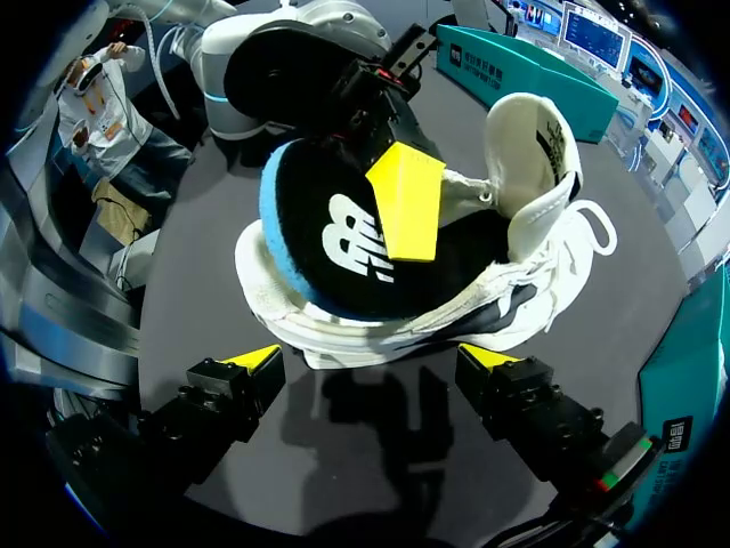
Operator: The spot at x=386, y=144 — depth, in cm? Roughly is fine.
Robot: 8 centimetres.
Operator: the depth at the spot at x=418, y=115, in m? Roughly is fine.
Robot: 0.35 metres.
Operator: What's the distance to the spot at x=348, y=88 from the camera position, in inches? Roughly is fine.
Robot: 4 inches.
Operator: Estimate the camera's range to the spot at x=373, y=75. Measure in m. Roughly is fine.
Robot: 0.09 metres.
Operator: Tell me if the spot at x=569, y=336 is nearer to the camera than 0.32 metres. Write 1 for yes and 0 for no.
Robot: 1
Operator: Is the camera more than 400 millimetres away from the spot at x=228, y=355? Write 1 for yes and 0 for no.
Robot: 0
